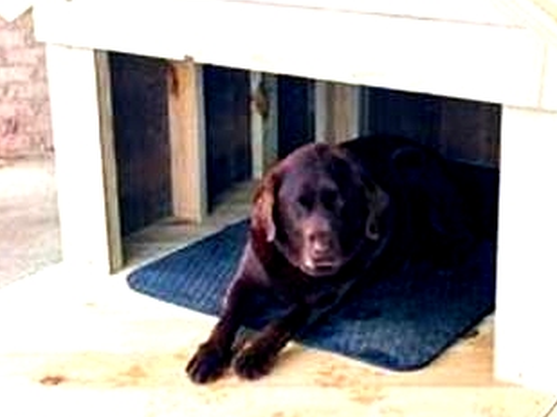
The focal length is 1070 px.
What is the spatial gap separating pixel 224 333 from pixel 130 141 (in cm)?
81

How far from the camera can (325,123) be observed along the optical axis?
3466 millimetres

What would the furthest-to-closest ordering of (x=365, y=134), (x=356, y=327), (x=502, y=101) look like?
(x=365, y=134) → (x=356, y=327) → (x=502, y=101)

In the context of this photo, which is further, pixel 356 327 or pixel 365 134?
pixel 365 134

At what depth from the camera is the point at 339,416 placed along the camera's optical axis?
6.73 ft

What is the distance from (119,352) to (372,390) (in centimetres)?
56

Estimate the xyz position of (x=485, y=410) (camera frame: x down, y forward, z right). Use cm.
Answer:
(39, 205, 40)

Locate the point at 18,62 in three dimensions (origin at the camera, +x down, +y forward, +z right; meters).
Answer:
(-0.62, 4.58, -1.10)

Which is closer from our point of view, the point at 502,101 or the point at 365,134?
the point at 502,101

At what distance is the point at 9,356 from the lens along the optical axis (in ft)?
7.65

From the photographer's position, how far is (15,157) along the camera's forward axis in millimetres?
4699

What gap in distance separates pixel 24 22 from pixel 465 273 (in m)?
2.56

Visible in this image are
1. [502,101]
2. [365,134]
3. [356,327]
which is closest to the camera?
[502,101]

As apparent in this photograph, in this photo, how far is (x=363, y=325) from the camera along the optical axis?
2418 mm

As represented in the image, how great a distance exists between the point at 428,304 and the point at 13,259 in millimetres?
1631

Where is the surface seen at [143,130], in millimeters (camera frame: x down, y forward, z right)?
(-212, 2938, -368)

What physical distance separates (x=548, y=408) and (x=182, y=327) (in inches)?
33.2

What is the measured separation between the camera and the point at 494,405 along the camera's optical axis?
81.4 inches

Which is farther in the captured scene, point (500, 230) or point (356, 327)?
point (356, 327)

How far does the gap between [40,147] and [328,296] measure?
2636mm

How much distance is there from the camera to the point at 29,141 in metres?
4.71

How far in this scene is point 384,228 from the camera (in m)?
2.42

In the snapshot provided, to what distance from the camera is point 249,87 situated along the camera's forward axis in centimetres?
338
